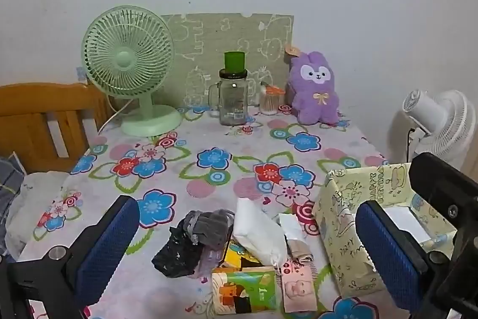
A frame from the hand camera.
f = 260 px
Question: Tell me how far it is between the table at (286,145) and the green fan at (129,73). In inches, please.
Answer: 15.2

Question: How far is the white pouch from where the picture was taken (inches)?
Answer: 11.5

Question: Exceeds 9.7 inches in width: the purple plush toy? (yes/no)
Answer: No

Question: Give me the direct distance from the black crinkled bag at (176,253) to the purple plush toy at (313,90). In inches, please.
Answer: 21.3

